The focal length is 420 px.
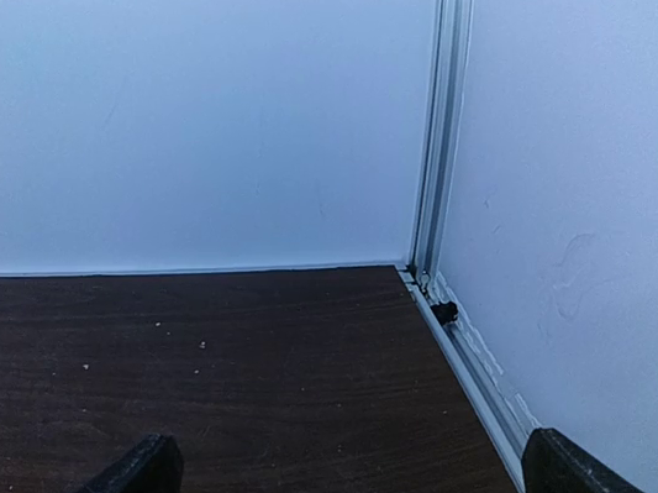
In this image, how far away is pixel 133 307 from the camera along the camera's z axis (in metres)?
0.414

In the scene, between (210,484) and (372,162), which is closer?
(210,484)

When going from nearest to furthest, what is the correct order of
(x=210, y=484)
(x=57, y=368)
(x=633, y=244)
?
(x=633, y=244) → (x=210, y=484) → (x=57, y=368)

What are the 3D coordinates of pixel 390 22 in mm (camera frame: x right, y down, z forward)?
(68, -252, 423)

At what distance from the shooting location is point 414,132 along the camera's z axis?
0.484m

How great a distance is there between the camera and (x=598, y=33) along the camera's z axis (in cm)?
22.5

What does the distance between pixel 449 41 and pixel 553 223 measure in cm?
25.0

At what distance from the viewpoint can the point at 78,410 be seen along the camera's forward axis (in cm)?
28.0

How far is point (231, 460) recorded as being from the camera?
26.0 cm

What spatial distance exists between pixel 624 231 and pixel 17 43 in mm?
616

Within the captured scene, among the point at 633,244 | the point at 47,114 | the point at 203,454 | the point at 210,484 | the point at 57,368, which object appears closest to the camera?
the point at 633,244

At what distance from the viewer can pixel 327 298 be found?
1.474ft

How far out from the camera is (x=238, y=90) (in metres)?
0.432

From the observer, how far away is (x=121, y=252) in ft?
1.599

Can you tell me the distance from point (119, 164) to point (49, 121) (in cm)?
10.6

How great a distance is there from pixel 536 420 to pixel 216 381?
0.276 metres

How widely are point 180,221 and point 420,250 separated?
11.97 inches

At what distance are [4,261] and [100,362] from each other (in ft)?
0.939

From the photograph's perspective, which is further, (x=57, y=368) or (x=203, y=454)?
(x=57, y=368)

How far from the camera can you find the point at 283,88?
1.442 ft

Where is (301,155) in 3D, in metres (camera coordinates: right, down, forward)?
(-0.032, -0.105, 0.475)

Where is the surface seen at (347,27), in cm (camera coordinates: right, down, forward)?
(1.9, -24.1, 41.9)
